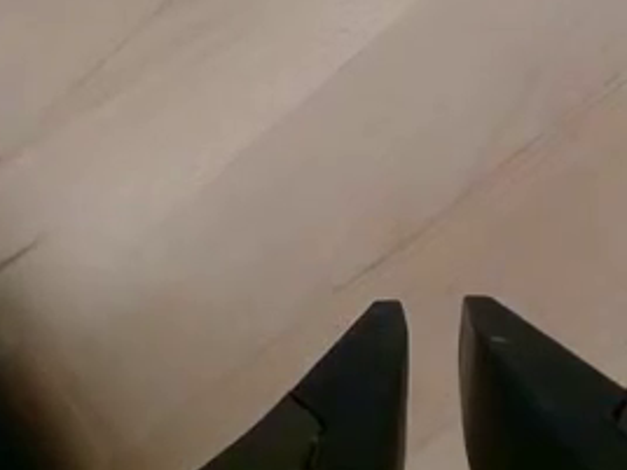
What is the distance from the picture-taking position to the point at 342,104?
202mm

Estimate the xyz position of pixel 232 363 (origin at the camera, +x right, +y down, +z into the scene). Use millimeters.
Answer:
(-23, 37, 220)

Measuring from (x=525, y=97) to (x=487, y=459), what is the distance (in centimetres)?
12.3

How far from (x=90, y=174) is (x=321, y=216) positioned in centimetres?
7.3

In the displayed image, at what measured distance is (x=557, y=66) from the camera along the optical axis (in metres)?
0.185

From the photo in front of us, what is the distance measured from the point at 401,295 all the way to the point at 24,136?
12.4 cm

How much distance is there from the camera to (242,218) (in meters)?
0.214

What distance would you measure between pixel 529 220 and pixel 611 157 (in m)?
0.025

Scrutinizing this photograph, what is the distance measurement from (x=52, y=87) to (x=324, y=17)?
8.6 centimetres

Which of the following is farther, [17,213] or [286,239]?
[17,213]

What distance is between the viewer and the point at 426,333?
0.664 ft

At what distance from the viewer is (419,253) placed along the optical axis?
0.200 metres

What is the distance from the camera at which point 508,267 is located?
194 mm

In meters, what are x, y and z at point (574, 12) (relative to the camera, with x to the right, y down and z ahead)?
(0.065, -0.055, 0.182)

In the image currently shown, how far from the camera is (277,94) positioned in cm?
20.7

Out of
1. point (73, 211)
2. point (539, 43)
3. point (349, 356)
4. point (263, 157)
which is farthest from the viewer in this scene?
point (73, 211)

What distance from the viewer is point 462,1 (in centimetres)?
19.0

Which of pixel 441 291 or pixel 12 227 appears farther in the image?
pixel 12 227

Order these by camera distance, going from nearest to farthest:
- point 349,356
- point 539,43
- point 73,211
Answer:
point 349,356 → point 539,43 → point 73,211

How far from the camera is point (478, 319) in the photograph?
0.097 meters

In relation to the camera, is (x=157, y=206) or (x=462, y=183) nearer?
(x=462, y=183)

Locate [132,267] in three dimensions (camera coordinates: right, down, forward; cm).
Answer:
(-5.3, 0.9, 22.7)
